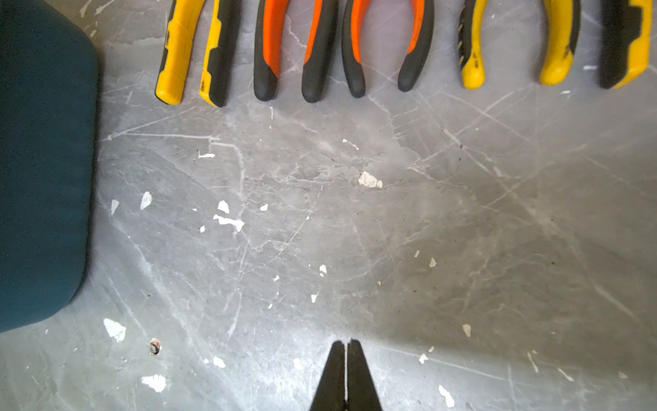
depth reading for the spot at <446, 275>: 138mm.
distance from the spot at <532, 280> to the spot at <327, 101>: 157mm.
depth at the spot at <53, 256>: 173mm.
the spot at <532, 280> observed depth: 127mm.
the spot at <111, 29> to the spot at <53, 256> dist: 181mm.
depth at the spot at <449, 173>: 145mm.
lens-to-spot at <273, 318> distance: 158mm.
